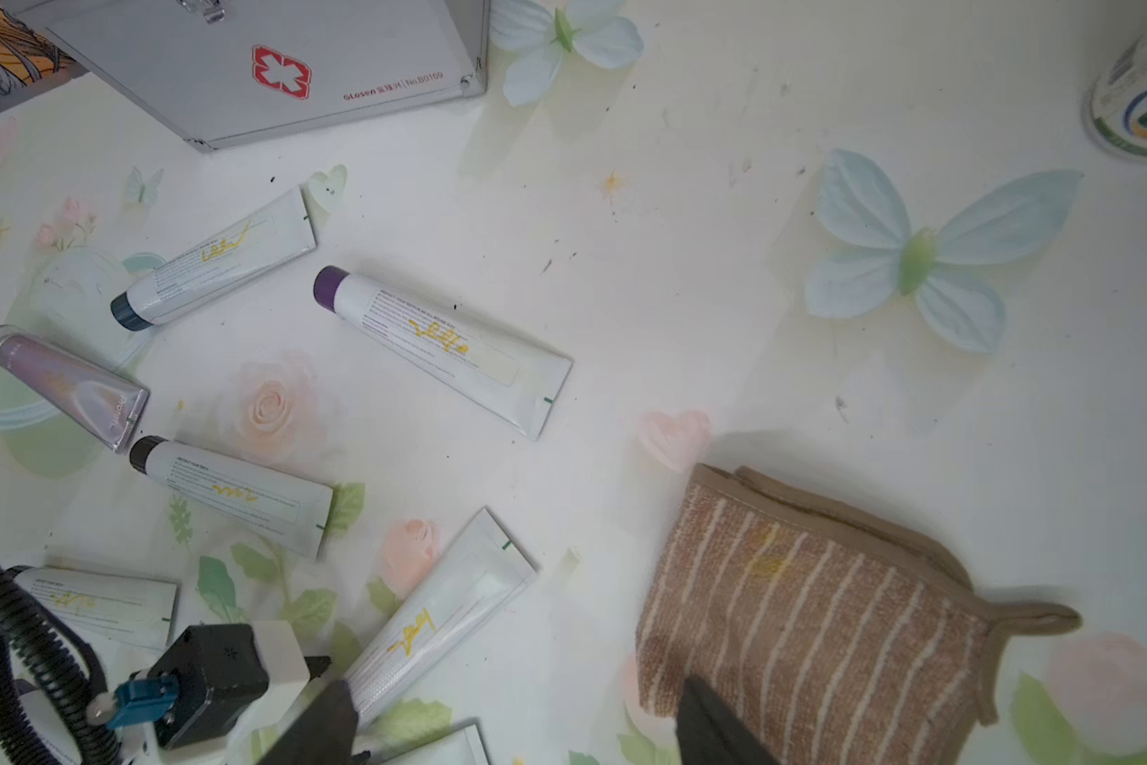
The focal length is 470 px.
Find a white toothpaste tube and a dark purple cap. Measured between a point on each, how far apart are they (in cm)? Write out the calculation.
White toothpaste tube: at (505, 372), depth ≈ 29.1 cm
Dark purple cap: at (329, 279), depth ≈ 30.5 cm
Offset across the image ≈ 12.9 cm
Depth offset = 30.5 - 29.1 = 1.4 cm
Distance = sqrt(offset across the image^2 + depth offset^2) = sqrt(12.9^2 + 1.4^2) = 13.0 cm
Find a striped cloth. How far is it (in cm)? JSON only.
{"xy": [821, 610], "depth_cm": 22.3}
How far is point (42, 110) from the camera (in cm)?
47.0
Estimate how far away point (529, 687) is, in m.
0.278
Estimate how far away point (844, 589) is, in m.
0.220
